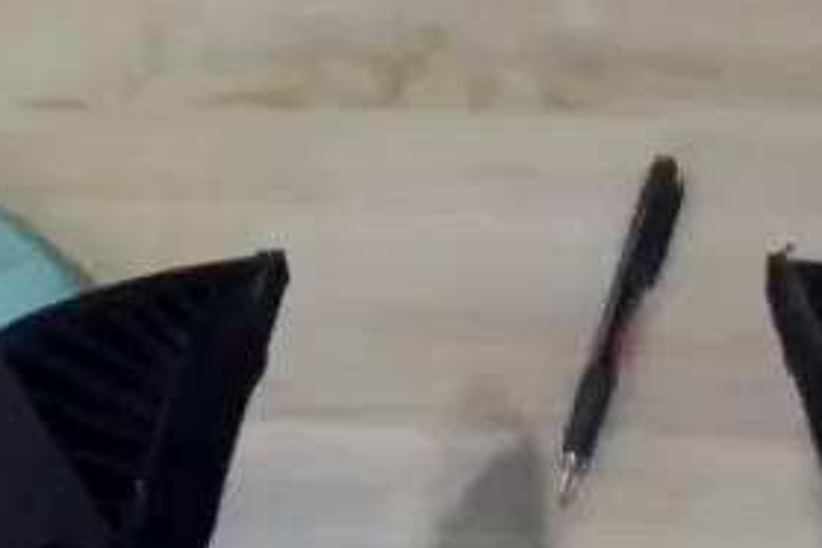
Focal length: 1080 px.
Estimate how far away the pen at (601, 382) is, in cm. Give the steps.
True span ≈ 14.3 cm
Endpoints: (561, 505), (674, 161)
Span in the image = √((674 - 561)² + (505 - 161)²) = 362 px
Depth = focal length × true span / span in the image = 1080 × 14.3 / 362 = 42.7 cm
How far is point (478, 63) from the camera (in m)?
0.479
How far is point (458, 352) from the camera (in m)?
0.422
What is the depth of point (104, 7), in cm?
50.0
